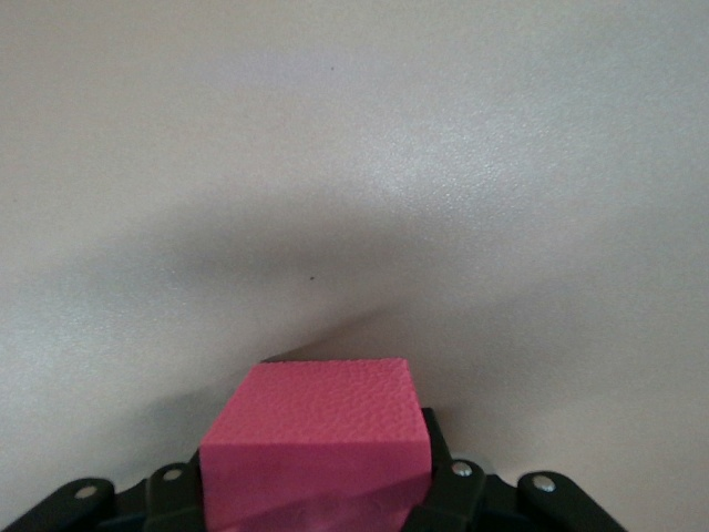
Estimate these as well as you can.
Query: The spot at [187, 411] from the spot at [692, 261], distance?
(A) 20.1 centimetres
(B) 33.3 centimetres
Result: (A) 20.1 centimetres
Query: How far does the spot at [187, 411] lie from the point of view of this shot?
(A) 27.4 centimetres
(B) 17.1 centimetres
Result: (B) 17.1 centimetres
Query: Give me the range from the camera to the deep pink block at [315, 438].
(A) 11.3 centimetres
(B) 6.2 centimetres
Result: (A) 11.3 centimetres
